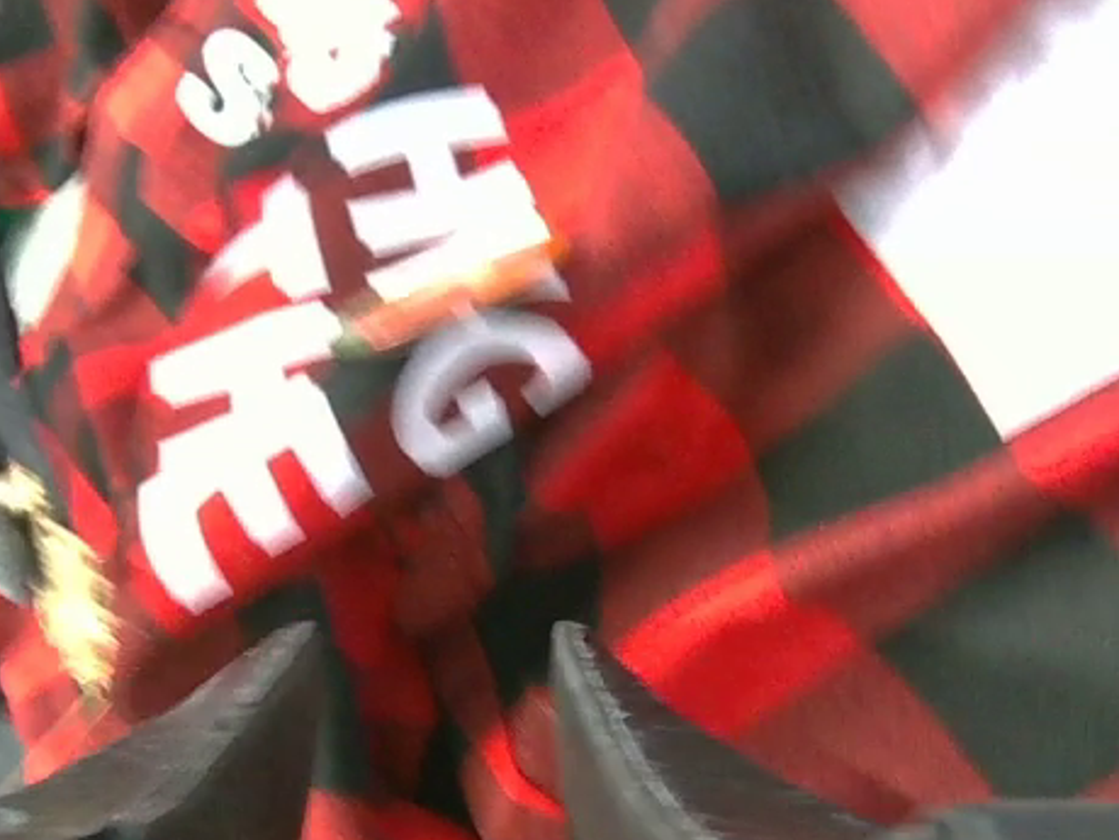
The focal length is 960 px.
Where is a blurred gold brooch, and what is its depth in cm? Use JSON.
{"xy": [59, 575], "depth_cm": 17.4}
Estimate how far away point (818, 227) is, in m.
0.173
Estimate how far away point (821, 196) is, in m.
0.168
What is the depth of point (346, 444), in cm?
16.5
